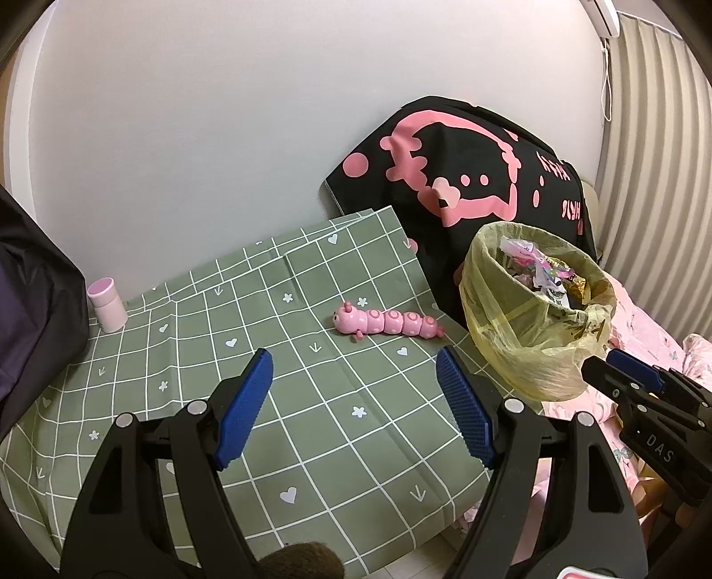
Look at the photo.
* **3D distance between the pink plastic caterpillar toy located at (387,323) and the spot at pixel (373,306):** 52 mm.
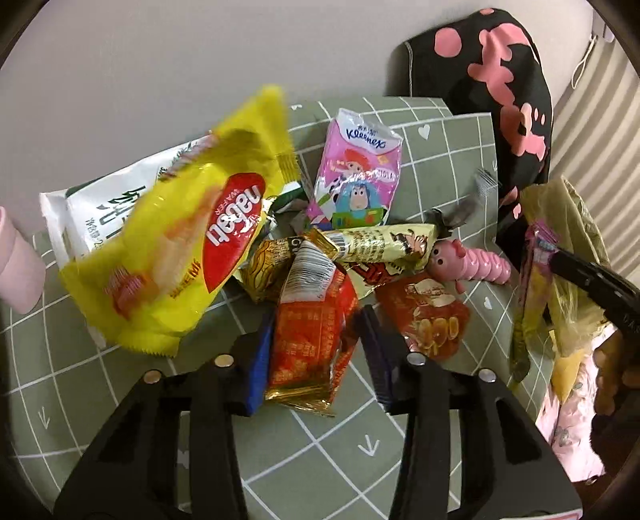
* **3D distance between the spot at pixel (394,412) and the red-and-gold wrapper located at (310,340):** 46 mm.
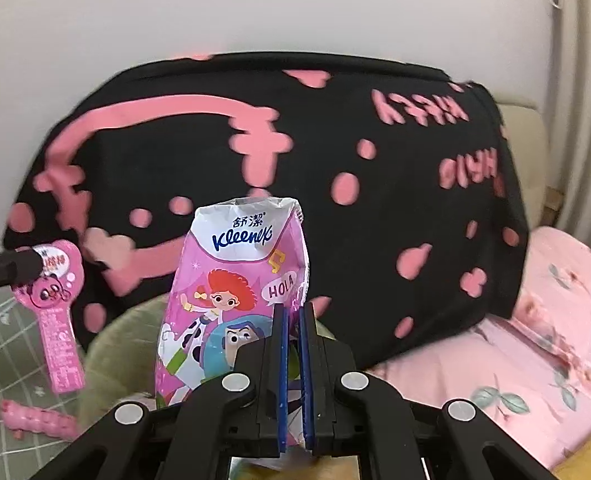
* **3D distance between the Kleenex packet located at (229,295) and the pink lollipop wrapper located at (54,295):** 127 mm.
